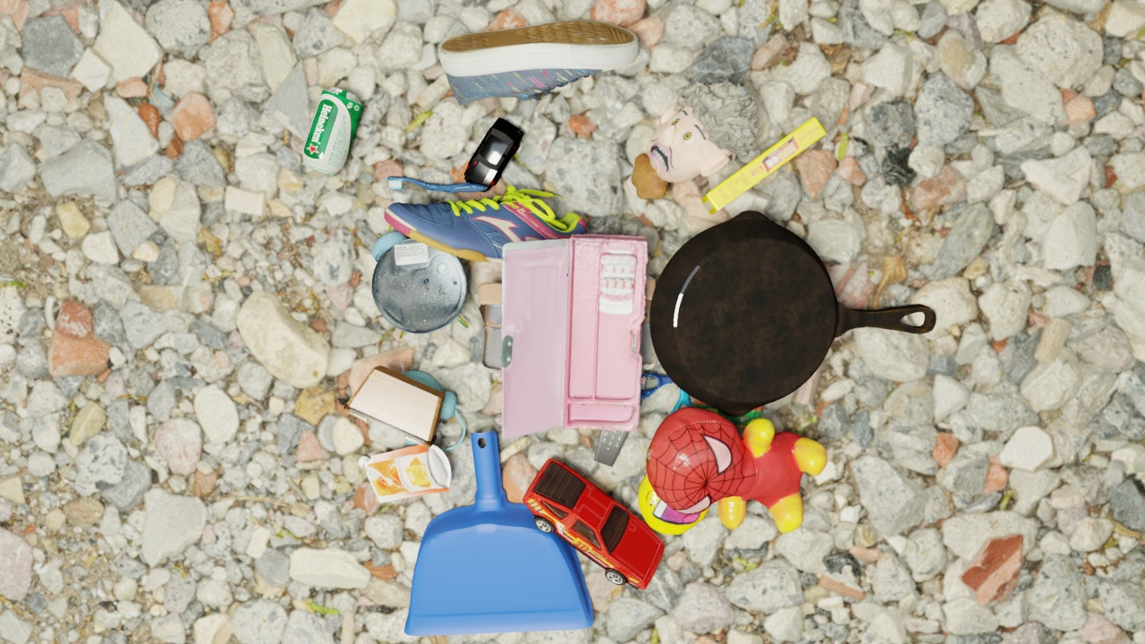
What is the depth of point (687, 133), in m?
0.927
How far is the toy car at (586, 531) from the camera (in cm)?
101.6
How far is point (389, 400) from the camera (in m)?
0.963
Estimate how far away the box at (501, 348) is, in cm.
99.3
